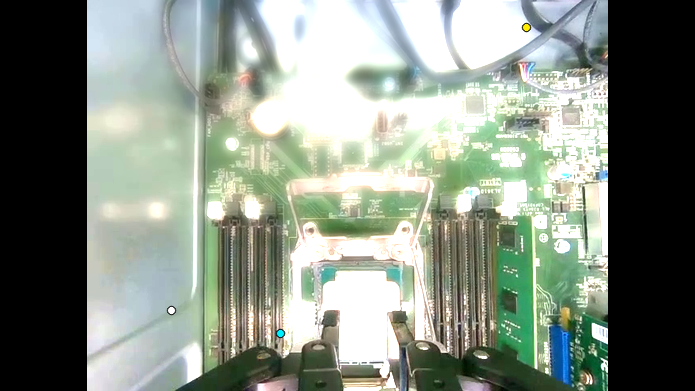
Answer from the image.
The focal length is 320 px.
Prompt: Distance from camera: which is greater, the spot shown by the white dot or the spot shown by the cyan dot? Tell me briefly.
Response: The spot shown by the cyan dot.

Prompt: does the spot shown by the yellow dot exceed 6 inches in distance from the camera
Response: Yes.

